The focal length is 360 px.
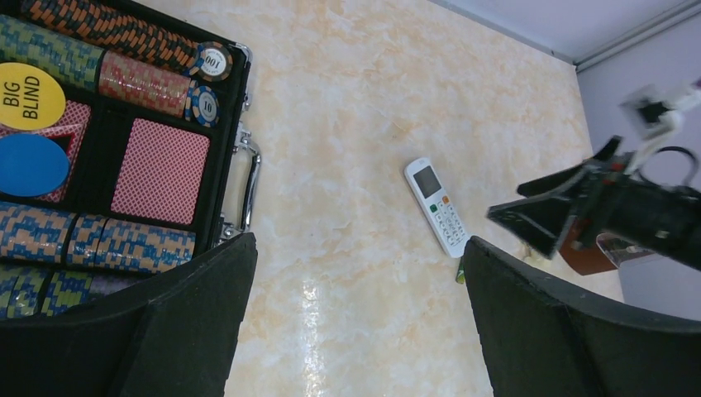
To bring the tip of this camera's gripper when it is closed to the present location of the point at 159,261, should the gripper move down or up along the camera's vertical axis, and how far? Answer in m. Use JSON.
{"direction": "down", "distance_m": 0.032}

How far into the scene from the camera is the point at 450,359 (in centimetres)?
47.1

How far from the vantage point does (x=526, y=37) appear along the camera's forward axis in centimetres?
76.9

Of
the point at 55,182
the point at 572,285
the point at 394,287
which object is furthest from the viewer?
the point at 394,287

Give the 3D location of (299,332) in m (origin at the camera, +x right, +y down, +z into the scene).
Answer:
(-0.060, 0.142, 0.377)

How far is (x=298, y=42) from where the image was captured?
0.455 metres

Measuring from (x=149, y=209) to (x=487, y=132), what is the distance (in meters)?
0.521

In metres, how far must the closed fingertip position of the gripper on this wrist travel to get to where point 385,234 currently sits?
0.314

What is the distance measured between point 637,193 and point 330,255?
0.307 meters

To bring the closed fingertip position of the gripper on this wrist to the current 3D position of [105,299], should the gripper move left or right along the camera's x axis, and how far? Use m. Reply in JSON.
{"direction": "left", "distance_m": 0.057}

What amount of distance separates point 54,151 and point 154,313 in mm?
293

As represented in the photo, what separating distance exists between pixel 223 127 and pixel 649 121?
379 mm

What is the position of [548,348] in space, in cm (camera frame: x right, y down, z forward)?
(4.5, 3.5, 8.2)

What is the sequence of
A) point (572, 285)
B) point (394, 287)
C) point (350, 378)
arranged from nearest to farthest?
point (572, 285), point (350, 378), point (394, 287)

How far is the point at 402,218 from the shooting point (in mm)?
479

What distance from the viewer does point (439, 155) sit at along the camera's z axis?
540 mm

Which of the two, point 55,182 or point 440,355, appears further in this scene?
point 440,355

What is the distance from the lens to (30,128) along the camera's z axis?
277mm

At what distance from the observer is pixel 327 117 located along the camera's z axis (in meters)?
0.453

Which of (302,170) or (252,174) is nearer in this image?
(252,174)

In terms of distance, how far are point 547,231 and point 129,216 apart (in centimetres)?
38.4

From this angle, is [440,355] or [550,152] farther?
[550,152]

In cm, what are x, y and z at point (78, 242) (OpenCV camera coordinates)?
(-20.6, 3.3, 26.2)

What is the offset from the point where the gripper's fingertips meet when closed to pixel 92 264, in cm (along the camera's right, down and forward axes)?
(-20.1, 3.1, 12.1)

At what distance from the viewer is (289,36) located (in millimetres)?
450

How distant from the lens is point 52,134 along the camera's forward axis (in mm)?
288

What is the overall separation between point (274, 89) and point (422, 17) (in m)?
0.316
